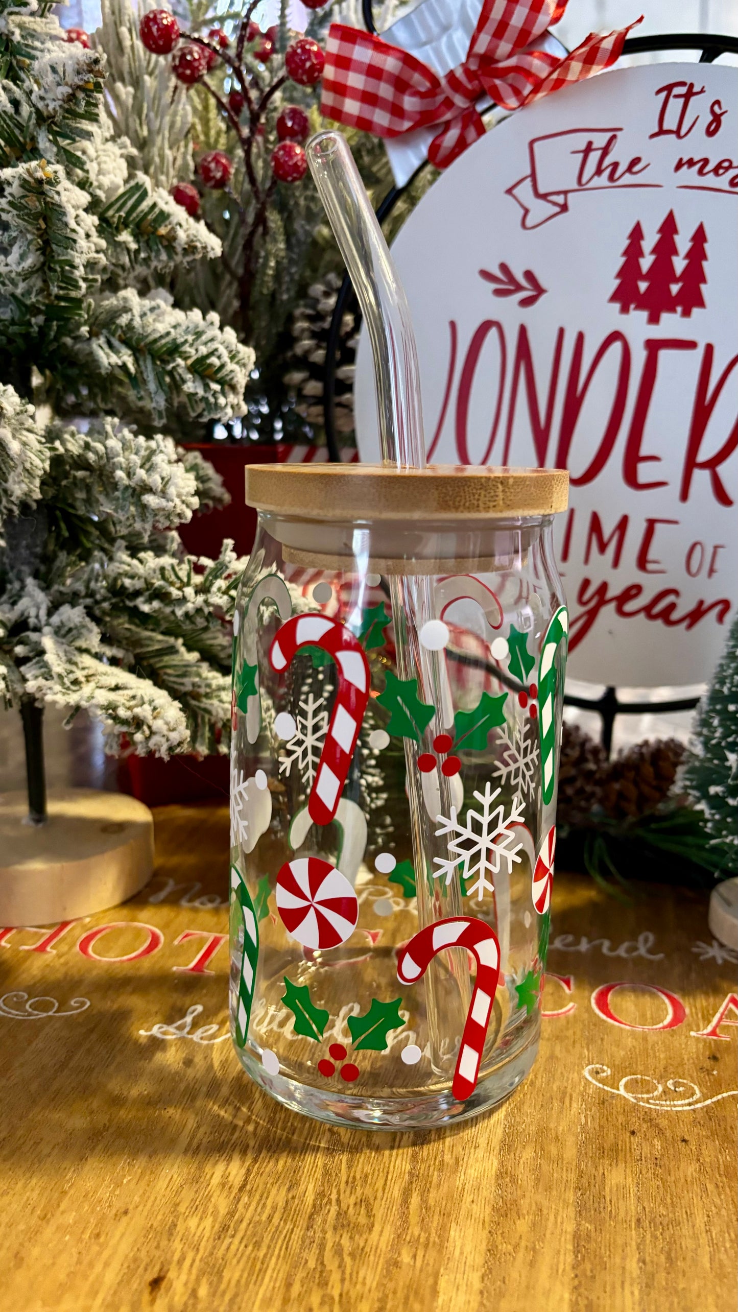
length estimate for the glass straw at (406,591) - 8 inches
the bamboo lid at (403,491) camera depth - 12 inches
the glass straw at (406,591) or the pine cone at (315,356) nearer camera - The glass straw
